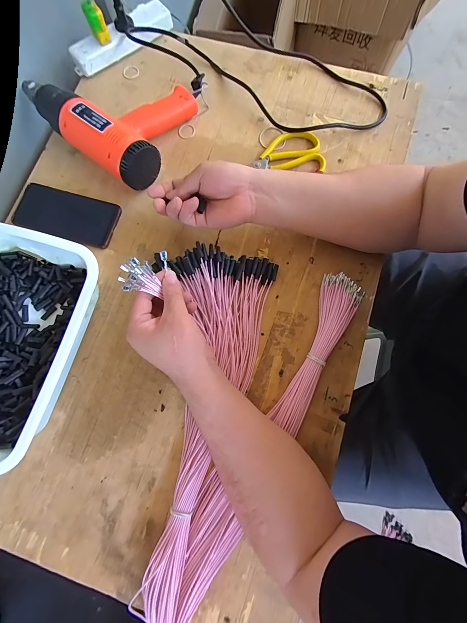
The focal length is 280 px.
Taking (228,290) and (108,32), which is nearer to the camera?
(228,290)

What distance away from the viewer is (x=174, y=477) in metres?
0.373

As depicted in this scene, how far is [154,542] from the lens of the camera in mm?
349

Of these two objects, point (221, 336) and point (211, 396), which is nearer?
point (211, 396)

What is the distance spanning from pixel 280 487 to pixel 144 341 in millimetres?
214

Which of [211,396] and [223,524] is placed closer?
[211,396]

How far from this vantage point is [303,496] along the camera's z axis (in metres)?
0.297

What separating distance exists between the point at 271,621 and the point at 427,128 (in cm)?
172.6

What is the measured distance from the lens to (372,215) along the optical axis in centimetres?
36.0

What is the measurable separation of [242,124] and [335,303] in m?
0.352

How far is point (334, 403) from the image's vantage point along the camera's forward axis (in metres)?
0.381

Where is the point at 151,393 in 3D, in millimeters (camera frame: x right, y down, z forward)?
(-117, 116, 393)

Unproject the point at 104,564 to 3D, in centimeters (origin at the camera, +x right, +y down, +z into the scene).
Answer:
(-16.3, 31.9, 34.9)

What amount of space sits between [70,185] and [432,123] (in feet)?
5.109

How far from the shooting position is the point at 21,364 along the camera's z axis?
0.380 m

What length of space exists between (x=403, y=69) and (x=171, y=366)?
6.091 feet

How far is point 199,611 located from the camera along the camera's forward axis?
0.333 m

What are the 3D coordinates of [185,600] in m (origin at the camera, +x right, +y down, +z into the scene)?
(-0.055, 0.334, 0.321)

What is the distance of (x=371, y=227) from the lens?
36.9 centimetres

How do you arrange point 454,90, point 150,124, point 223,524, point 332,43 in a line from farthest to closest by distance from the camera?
point 454,90
point 332,43
point 150,124
point 223,524

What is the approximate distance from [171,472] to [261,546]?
0.482 feet

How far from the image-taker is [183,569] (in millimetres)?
328

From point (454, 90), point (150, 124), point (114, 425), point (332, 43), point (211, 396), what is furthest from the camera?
point (454, 90)
